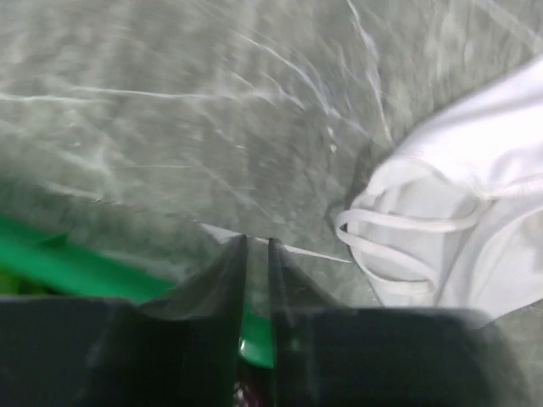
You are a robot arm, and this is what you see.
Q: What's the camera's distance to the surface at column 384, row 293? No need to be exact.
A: 213 millimeters
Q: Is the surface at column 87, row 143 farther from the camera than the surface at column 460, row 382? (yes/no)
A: Yes
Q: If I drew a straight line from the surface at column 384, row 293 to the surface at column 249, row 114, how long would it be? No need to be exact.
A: 144 millimeters
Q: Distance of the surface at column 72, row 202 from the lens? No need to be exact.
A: 221 millimeters
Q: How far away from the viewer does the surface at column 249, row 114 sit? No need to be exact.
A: 211 millimeters
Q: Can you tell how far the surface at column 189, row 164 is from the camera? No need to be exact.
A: 215 millimeters
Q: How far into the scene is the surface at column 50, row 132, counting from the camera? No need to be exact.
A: 217 millimeters
